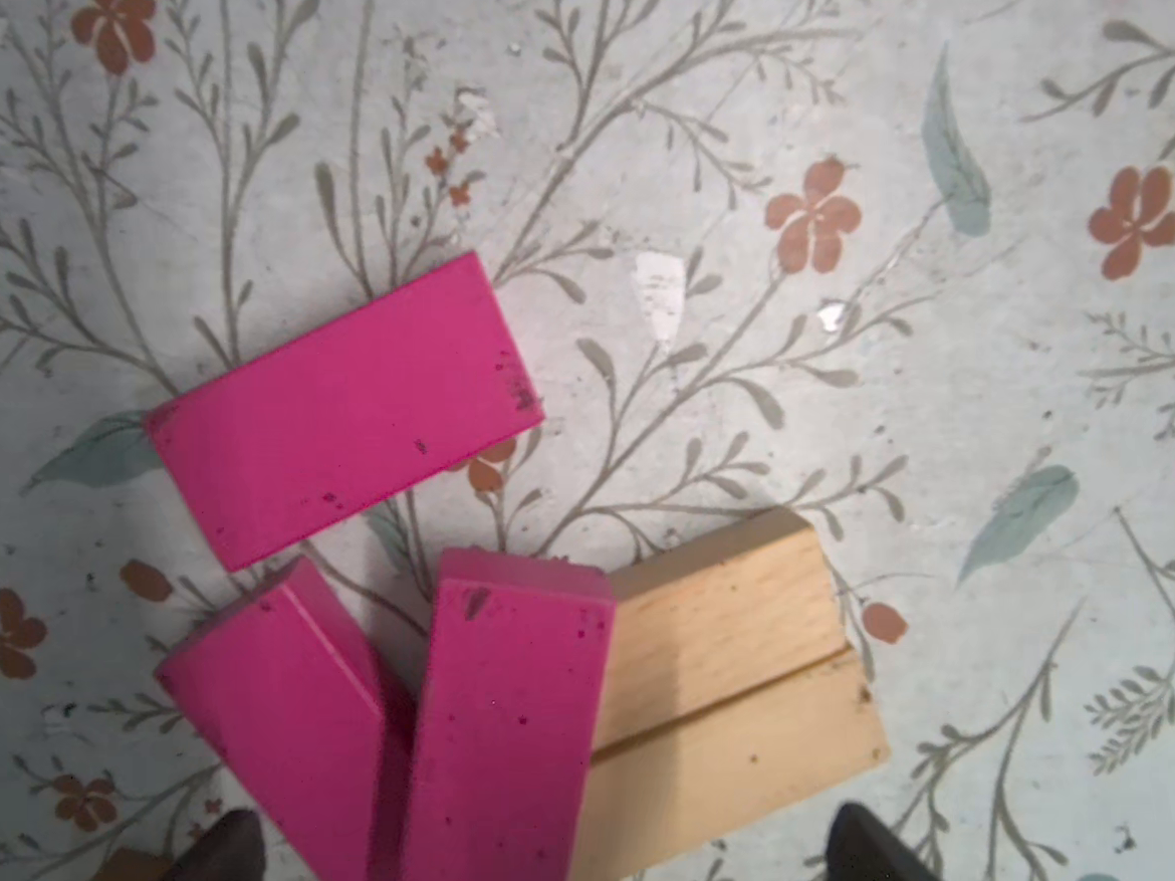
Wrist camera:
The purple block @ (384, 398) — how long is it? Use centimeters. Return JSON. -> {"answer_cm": 5.8}
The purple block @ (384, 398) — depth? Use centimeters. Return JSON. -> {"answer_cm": 11.0}
